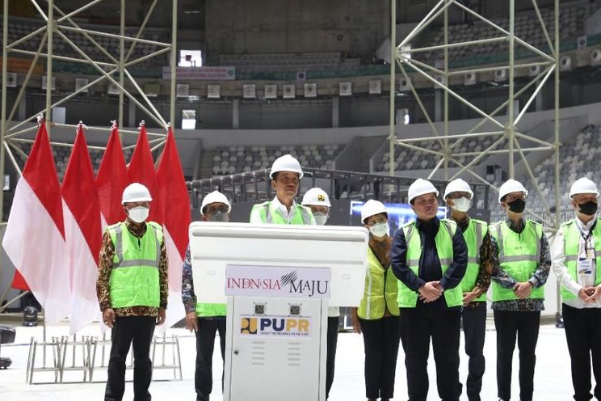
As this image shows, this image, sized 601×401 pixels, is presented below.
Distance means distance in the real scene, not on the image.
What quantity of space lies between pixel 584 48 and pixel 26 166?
2755cm

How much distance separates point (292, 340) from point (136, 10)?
121ft

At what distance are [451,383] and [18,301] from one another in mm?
25343

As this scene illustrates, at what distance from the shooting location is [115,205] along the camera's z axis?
36.3 feet

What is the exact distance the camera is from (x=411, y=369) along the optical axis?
6.40 meters

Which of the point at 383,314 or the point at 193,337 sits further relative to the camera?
the point at 193,337

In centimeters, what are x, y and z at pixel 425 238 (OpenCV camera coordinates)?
(84, 25, 640)

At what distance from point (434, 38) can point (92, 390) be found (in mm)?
32532

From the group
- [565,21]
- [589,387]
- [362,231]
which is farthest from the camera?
[565,21]

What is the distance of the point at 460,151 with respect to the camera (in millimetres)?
36257

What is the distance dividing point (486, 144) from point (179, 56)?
1360 centimetres

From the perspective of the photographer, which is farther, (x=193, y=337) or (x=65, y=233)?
(x=193, y=337)

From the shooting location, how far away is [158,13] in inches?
1614

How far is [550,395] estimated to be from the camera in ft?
26.5

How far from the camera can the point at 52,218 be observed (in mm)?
9862

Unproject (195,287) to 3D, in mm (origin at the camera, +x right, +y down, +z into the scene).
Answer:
(-568, 468, 5196)

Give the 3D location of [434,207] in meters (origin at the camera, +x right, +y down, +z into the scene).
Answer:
(0.90, 0.05, 6.40)

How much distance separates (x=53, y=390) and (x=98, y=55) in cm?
3296

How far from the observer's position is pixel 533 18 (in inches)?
1485

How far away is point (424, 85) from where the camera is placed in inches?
1498

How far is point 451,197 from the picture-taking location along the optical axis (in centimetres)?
693

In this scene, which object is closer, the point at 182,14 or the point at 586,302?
the point at 586,302

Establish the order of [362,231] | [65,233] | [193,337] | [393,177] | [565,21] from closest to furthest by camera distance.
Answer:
[362,231], [65,233], [193,337], [393,177], [565,21]
